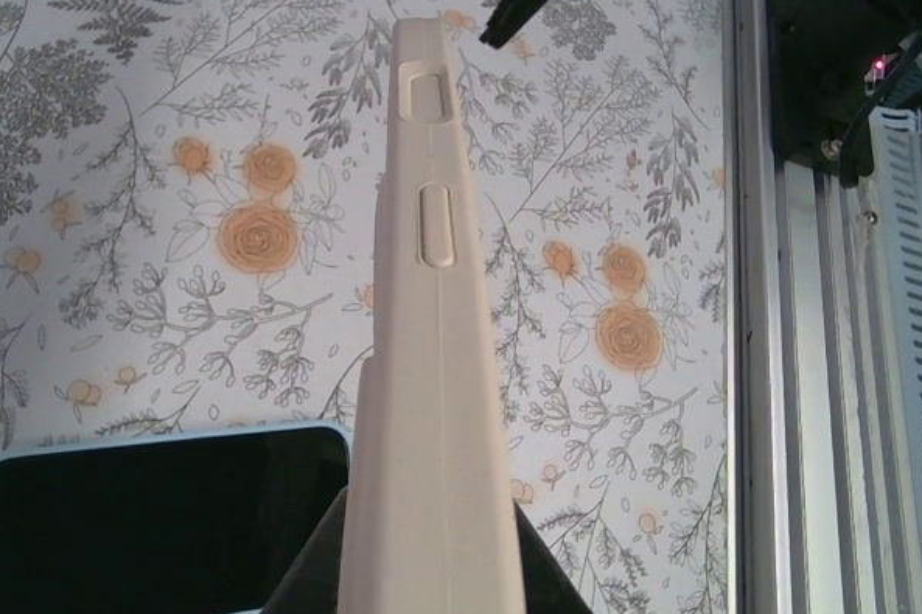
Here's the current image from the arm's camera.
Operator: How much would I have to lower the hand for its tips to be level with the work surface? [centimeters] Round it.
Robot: About 22 centimeters.
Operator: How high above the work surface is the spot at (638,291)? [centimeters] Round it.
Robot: About 0 centimeters.
